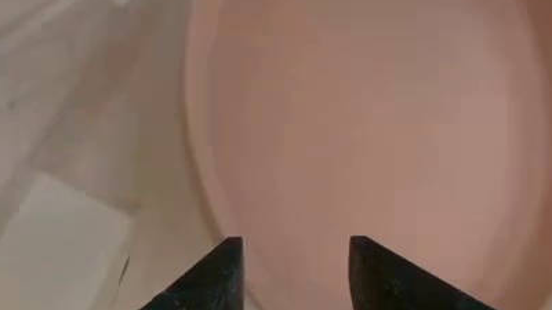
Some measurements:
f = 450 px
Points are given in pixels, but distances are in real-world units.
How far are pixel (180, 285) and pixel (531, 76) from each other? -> 23 centimetres.
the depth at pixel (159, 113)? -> 19 centimetres.
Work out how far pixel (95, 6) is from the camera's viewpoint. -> 19 centimetres.
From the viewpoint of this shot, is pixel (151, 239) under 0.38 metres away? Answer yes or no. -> Yes.
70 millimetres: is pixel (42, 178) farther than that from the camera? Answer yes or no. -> Yes.
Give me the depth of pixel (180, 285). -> 7 centimetres.
